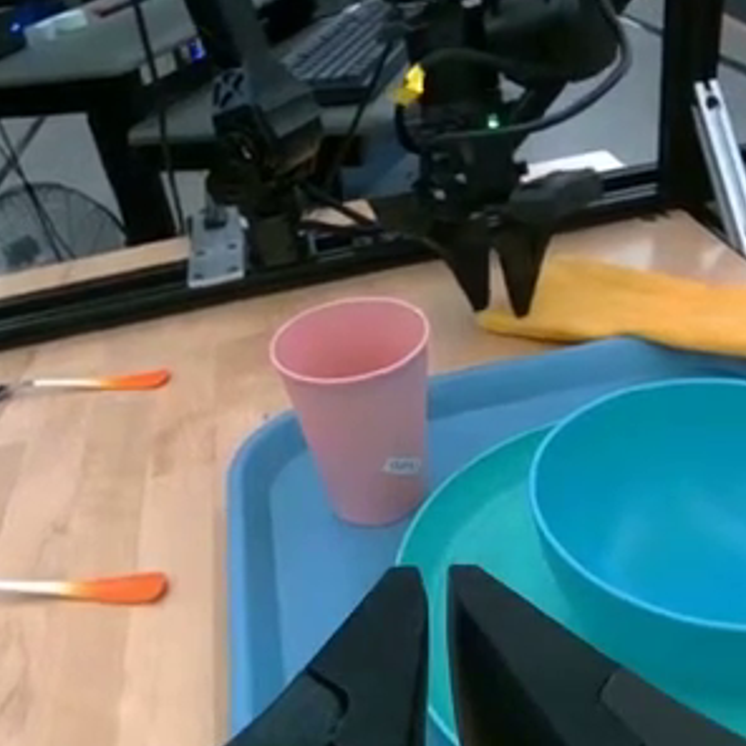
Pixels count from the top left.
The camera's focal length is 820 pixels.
Query: Taking the pink cup @ (351, 349) as the fixed target, in which direction, right or left, must the bowl @ (742, 515) travel within the frame?
Result: left
Query: Given a maximum jaw aperture of 40 millimetres, is the pink cup @ (351, 349) too wide to be grasped between the jaws?
Result: yes
Query: Moving the bowl @ (742, 515) horizontally to reach the tray @ (306, 558): right or left?
Result: left
Query: Should the tray @ (306, 558) go down or up in the frame in order to reach the pink cup @ (351, 349)?
Result: up
